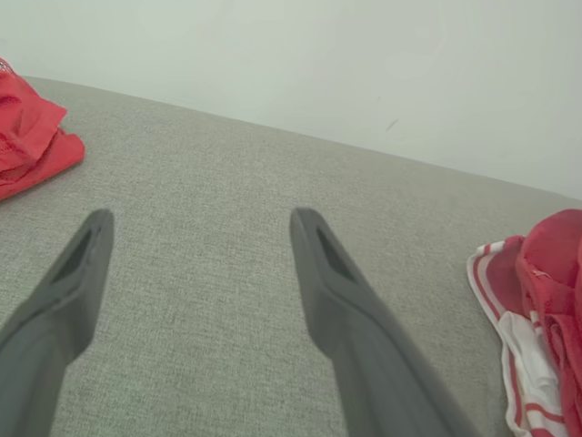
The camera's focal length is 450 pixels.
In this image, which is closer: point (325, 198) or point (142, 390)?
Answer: Point (142, 390).
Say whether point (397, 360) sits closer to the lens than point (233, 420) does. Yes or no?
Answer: Yes.
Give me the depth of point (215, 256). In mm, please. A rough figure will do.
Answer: 283mm.
